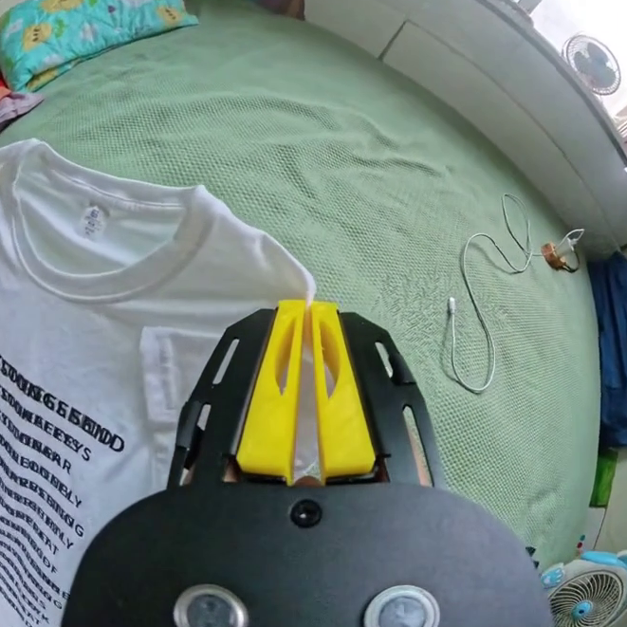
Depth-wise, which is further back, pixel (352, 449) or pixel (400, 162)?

pixel (400, 162)

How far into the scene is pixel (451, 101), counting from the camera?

650 millimeters

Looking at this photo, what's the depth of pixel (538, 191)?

703 millimeters

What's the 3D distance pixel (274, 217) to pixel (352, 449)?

277 millimeters

